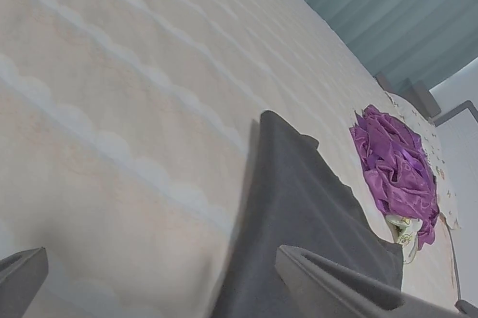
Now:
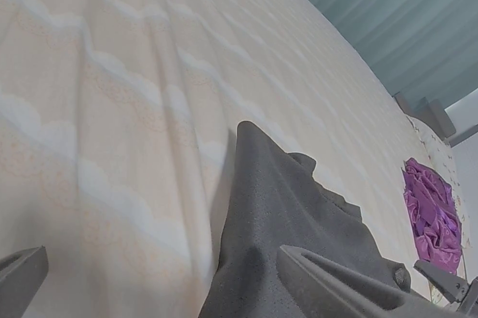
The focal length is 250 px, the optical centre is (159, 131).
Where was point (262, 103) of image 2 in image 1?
out of view
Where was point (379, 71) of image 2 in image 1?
[357, 50]
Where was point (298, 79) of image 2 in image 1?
out of view
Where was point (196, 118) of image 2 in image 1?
out of view
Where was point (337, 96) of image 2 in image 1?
[252, 14]
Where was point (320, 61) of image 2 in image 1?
out of view
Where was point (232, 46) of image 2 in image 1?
out of view
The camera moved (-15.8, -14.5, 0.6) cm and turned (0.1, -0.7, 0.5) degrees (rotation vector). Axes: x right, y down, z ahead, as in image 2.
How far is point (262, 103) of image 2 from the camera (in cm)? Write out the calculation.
In image 1: out of view, so can't triangulate
Depth by eye ~ 23.6 cm
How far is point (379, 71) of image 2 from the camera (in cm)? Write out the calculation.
In image 1: (357, 50)
Lens distortion: too large to triangulate
Depth by eye ~ 130.0 cm
